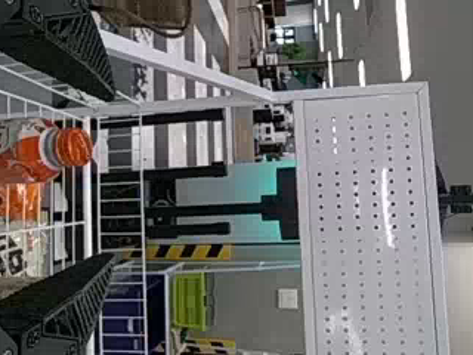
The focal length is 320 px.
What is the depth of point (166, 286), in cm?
176.1
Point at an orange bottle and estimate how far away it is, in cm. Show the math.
Location: (24, 150)
Edges: (31, 119), (34, 181)
Size in pixels = √((34 − 31)² + (181 − 119)²) = 62 px
Physical size ≈ 6.0 cm
Distance = focal length × physical size ÷ size in pixels = 320 × 6.0 ÷ 62 = 31.0 cm
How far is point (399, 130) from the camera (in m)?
0.46
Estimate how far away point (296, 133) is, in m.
0.48
